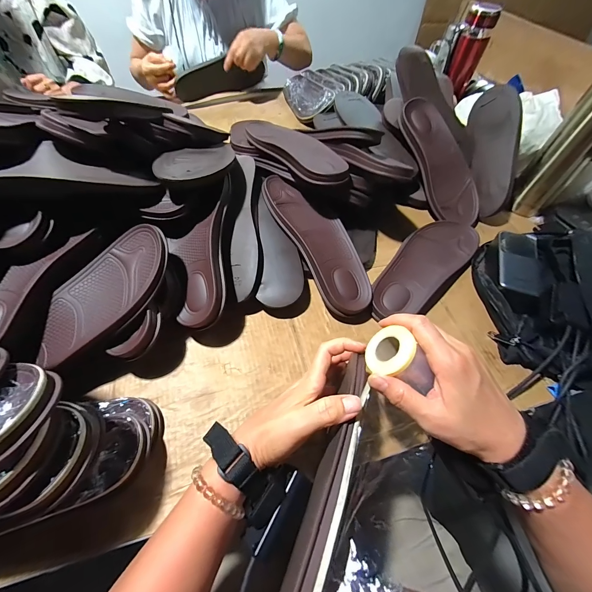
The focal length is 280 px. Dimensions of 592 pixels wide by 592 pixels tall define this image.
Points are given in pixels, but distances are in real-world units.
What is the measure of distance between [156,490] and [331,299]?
0.292 meters

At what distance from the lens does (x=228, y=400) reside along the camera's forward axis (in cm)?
34.0

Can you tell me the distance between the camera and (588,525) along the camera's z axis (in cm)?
22.3

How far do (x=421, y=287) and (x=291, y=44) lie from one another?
894 mm

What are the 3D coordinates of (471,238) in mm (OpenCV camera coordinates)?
(313, -102, 499)

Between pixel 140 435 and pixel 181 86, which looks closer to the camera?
pixel 140 435

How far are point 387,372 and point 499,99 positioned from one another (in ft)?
2.003

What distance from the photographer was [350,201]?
0.441 m

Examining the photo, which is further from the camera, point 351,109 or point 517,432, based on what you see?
point 351,109

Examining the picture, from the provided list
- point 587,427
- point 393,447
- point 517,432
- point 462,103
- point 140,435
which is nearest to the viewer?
point 517,432

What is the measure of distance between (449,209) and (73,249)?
0.622m

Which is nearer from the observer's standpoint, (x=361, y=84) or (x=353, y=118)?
(x=353, y=118)

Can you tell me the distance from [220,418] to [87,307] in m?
0.204

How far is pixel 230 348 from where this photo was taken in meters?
0.374

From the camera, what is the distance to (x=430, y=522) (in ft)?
1.353

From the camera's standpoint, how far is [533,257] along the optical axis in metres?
0.436

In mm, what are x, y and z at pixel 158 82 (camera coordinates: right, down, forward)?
(-382, -590, 750)

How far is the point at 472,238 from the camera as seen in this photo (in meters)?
0.500

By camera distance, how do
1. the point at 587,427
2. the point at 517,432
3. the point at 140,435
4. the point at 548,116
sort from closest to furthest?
the point at 517,432 < the point at 140,435 < the point at 548,116 < the point at 587,427

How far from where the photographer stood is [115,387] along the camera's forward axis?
0.340m

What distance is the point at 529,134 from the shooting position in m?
0.512

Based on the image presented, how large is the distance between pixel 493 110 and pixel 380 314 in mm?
488

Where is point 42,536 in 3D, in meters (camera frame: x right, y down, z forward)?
(-0.261, 0.247, 0.288)
